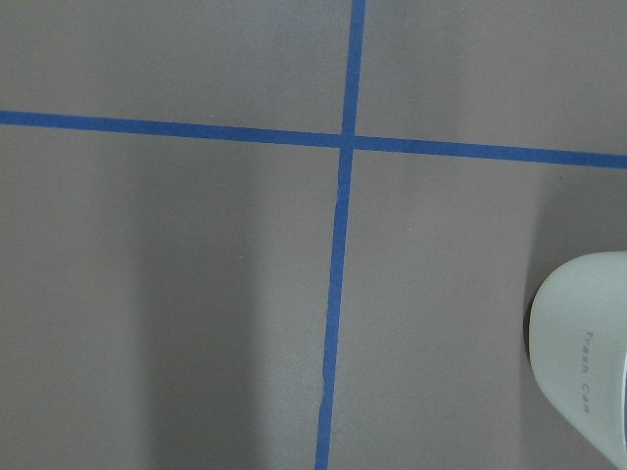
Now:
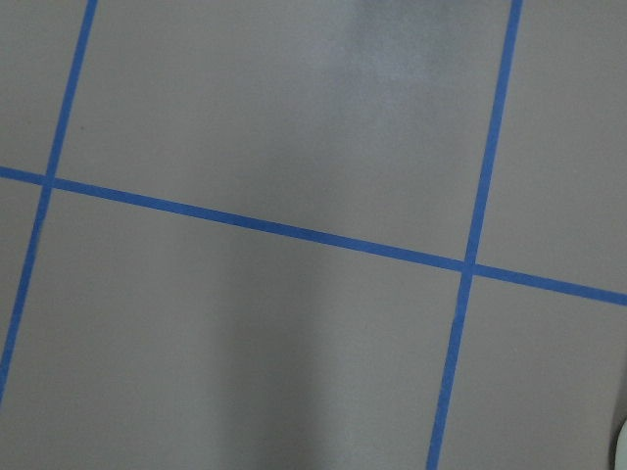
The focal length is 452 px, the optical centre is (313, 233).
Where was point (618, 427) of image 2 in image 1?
[533, 294]
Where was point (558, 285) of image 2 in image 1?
[453, 147]
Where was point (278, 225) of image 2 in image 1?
[115, 120]
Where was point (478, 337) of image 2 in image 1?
[367, 220]
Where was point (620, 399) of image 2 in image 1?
[532, 267]
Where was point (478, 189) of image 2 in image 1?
[349, 43]
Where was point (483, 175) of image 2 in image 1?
[353, 25]
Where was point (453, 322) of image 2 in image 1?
[337, 207]
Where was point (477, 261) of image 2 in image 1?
[356, 134]
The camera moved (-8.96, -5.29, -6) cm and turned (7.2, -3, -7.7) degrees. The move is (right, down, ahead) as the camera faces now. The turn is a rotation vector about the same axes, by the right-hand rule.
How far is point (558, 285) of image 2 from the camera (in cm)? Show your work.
In image 1: (453, 147)
Lens distortion: small
Without the rotation = (453, 147) rotated by (-7.2, 3, 7.7) degrees = (484, 225)
Parallax in x = 484 - 558 = -74 px
Pixels from centre = 484 - 313 = 171 px
Depth = (focal length · move right - pixels from centre · move ahead) / parallax = (452 · (-8.96) - 171 · (-6)) / (-74) = (-4049.92 - (-1026)) / (-74) = -3023.92 / (-74) = 40.9 cm
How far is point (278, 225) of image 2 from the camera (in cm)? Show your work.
In image 1: (115, 120)
Lens distortion: small
Without the rotation = (115, 120) rotated by (-7.2, 3, 7.7) degrees = (160, 158)
Parallax in x = 160 - 278 = -118 px
Pixels from centre = 160 - 313 = -153 px
Depth = (focal length · move right - pixels from centre · move ahead) / parallax = (452 · (-8.96) - (-153) · (-6)) / (-118) = (-4049.92 - 918) / (-118) = -4967.92 / (-118) = 42.1 cm
